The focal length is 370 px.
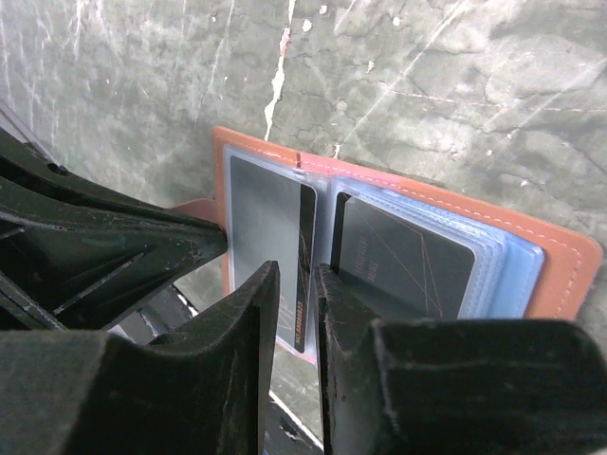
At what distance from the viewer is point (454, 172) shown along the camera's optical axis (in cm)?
11.5

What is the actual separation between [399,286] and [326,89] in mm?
75

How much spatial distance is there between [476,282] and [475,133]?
0.143 feet

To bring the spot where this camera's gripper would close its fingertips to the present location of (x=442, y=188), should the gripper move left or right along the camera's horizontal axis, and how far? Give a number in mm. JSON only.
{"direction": "right", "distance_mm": 45}

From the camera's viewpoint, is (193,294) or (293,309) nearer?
(293,309)

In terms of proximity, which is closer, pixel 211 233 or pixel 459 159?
pixel 459 159

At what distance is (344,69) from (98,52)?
0.648 feet

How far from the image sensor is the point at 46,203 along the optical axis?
14.3 cm

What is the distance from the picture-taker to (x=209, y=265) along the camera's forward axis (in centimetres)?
23.1

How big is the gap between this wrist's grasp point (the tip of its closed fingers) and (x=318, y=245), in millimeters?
10

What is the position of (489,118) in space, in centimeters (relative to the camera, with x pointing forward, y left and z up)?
(10.4, -5.0, 3.0)

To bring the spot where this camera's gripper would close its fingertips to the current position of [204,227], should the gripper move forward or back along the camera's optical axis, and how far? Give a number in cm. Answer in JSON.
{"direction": "forward", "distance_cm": 3.8}

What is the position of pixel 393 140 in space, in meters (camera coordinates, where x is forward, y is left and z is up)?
(0.125, -0.028, 0.028)

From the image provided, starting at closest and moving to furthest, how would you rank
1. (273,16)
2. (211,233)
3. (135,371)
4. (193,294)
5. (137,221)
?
(135,371), (273,16), (137,221), (211,233), (193,294)

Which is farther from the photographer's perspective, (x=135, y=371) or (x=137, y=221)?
(x=137, y=221)

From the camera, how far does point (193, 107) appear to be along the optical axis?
19.3 centimetres

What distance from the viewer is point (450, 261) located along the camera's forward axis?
11.1 cm

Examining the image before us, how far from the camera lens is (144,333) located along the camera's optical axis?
0.332 metres

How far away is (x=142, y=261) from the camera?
0.573 feet

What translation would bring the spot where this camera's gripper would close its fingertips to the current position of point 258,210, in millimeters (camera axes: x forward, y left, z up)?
(21, 21, 23)

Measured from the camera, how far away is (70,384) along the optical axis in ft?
0.100

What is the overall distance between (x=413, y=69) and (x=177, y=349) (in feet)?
0.349

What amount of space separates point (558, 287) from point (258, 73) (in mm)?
132

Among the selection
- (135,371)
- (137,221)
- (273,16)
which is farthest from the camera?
(137,221)

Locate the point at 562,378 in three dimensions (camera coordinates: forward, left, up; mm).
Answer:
(30, -21, -13)

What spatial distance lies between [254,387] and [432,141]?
0.287ft

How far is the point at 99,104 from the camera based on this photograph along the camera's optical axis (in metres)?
0.264
